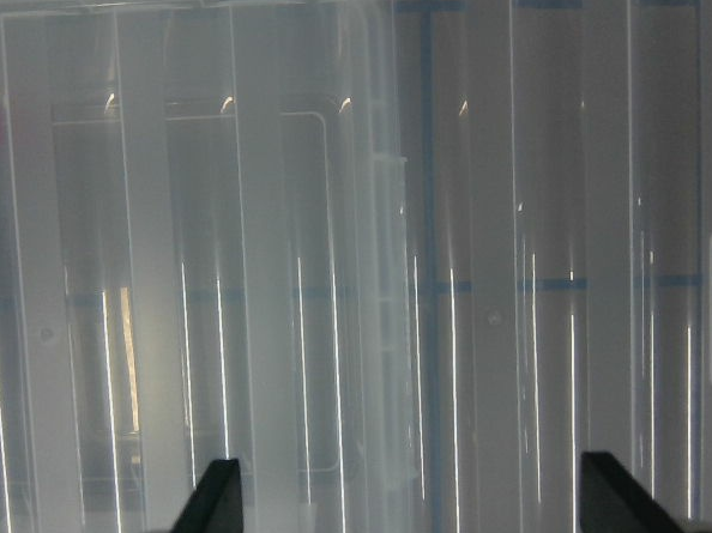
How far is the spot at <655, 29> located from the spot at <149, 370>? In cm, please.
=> 52.5cm.
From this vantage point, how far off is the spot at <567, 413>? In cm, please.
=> 48.8cm.
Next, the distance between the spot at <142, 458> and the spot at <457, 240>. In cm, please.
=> 33.4cm.
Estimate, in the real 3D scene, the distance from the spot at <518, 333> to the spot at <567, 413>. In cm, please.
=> 8.5cm.
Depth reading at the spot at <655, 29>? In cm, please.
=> 46.4cm.
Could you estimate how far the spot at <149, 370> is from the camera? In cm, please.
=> 48.4cm.
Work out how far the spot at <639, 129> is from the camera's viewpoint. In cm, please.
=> 47.1cm.
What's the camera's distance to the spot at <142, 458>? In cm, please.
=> 48.9cm.
